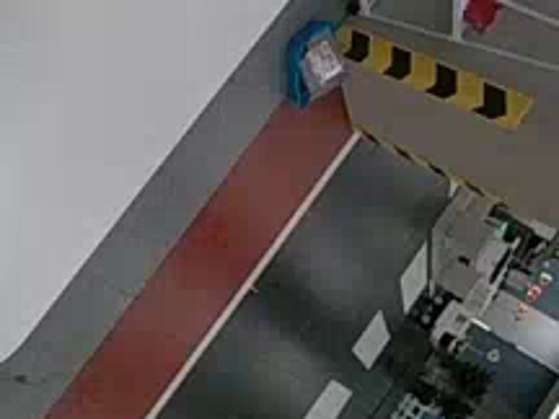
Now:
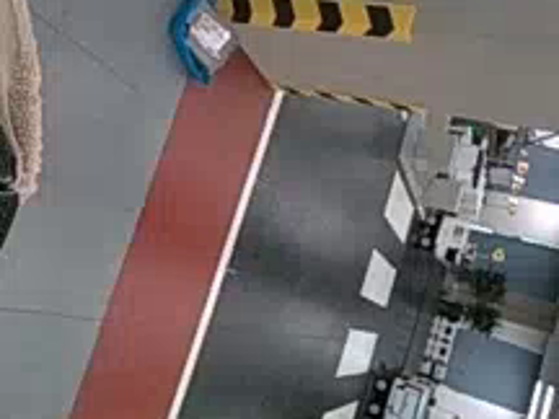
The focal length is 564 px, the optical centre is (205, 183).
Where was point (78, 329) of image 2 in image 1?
[111, 300]
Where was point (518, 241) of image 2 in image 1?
[512, 348]
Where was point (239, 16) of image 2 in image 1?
[354, 54]
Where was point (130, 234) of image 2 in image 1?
[186, 225]
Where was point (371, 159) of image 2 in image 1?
[407, 223]
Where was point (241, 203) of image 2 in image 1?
[286, 228]
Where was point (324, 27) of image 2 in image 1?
[435, 90]
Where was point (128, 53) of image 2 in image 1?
[246, 55]
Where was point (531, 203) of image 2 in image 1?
[539, 315]
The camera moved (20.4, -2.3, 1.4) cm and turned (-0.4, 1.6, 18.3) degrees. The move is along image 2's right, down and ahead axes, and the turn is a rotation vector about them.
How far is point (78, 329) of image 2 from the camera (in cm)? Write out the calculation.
Same point in image 1: (111, 300)
Lens distortion: small
Corrected for the turn = (111, 300) rotated by (0.4, -1.6, -18.3) degrees = (136, 323)
Disparity in x = 136 - 78 = 58 px
Pixels from centre = 136 - 205 = -69 px
Depth = (focal length * move right - pixels from centre * move ahead) / disparity = (564 * 20.4 - (-69) * 1.4) / 58 = (11505.6 - (-96.6)) / 58 = 11602.2 / 58 = 200.0 cm
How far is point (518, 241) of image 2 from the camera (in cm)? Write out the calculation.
Same point in image 1: (512, 348)
Lens distortion: small
Corrected for the turn = (512, 348) rotated by (0.4, -1.6, -18.3) degrees = (526, 241)
Disparity in x = 526 - 518 = 8 px, too small to triangulate
Depth by eye ~ 1148.6 cm
